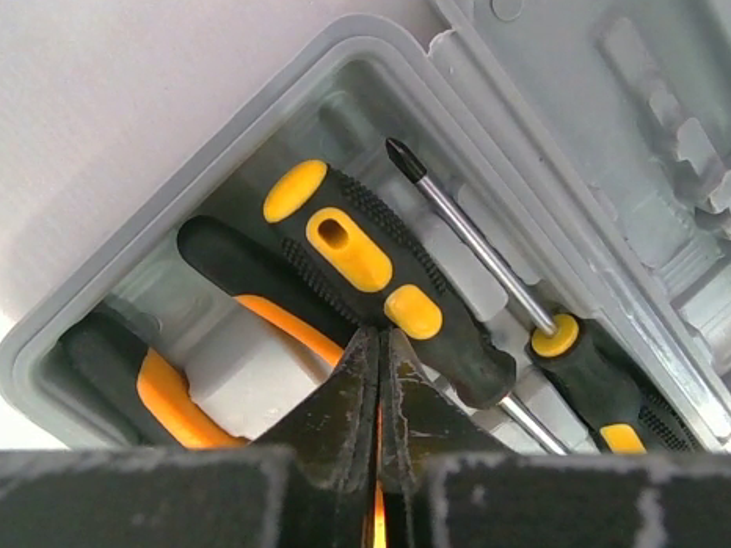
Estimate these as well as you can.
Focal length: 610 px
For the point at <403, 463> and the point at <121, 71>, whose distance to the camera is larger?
point at <121, 71>
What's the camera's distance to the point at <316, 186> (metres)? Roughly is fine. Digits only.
0.13
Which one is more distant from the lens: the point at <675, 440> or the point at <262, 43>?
point at <675, 440>
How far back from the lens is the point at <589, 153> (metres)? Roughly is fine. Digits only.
0.16
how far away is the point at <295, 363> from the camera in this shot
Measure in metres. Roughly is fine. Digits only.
0.15
